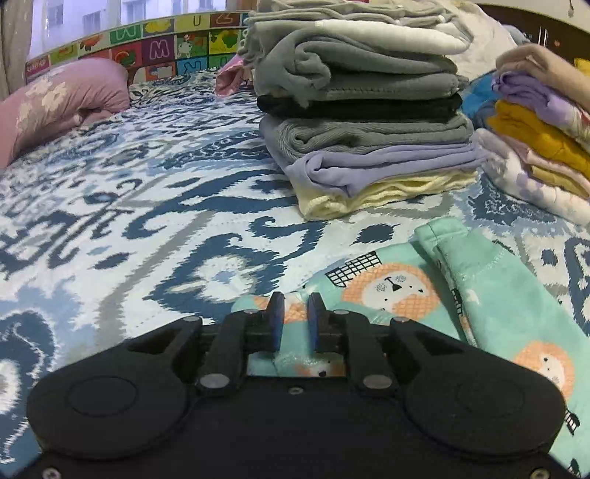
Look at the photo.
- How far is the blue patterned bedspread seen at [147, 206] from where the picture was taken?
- Depth: 24.7 centimeters.
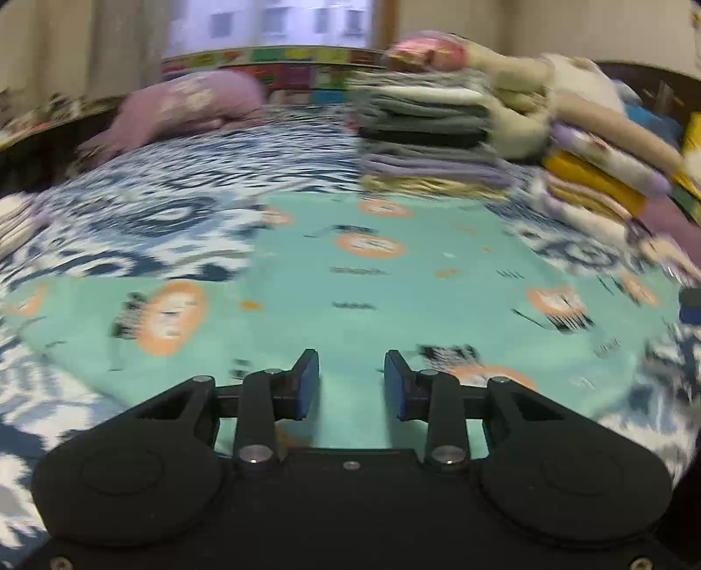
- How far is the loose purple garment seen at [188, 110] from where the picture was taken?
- Depth: 100.1 centimeters.
